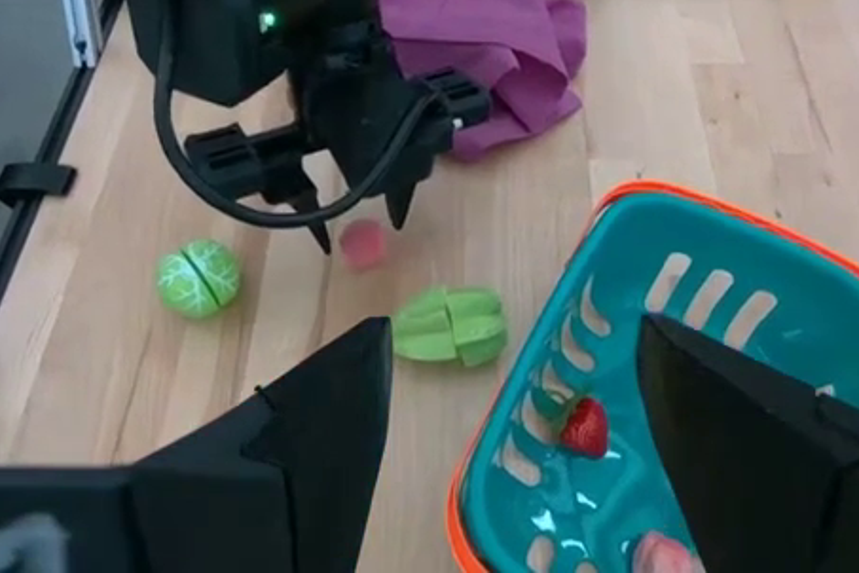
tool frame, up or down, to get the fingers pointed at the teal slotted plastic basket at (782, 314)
Down.
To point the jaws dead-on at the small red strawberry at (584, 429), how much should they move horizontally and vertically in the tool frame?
65 mm to the right and 172 mm down.
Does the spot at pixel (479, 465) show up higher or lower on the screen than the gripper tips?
Lower.
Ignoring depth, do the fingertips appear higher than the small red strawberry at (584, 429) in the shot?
Yes.
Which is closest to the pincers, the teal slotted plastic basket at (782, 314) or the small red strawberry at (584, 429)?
The small red strawberry.
